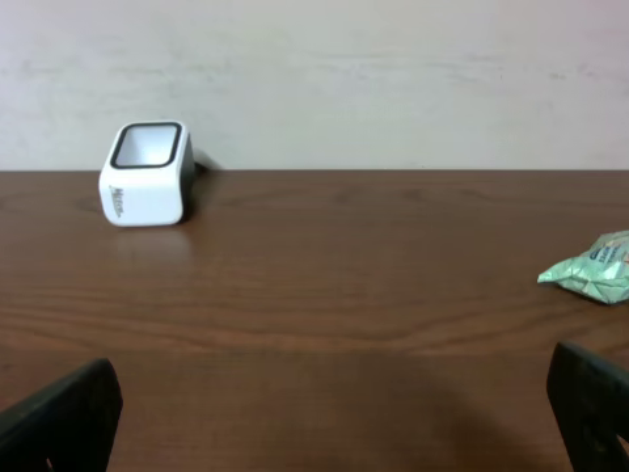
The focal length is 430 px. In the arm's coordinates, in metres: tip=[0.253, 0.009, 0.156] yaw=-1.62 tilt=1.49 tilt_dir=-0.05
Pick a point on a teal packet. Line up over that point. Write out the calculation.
Teal packet: pixel (603, 274)
Where the gripper would land: below the picture
Gap right in the picture ≈ 0.226 m
Gap up in the picture ≈ 0.222 m
Picture right, in the arm's axes = (cos(yaw), sin(yaw)) = (cos(-1.62), sin(-1.62)) = (-0.049, -0.999)
Picture up, in the arm's axes = (-sin(yaw), cos(yaw)) = (0.999, -0.049)
Move = gap right × picture right + gap up × picture up = 0.226 × (-0.049, -0.999) + 0.222 × (0.999, -0.049) = (0.211, -0.237) m
New position = tip + move = (0.253, 0.009) + (0.211, -0.237) = (0.464, -0.228) m
Distance to move = √(0.211² + (-0.237)²) = 0.317 m
Lined up to begin with (within 0.02 m)? 0.317 ≥ 0.02, so no
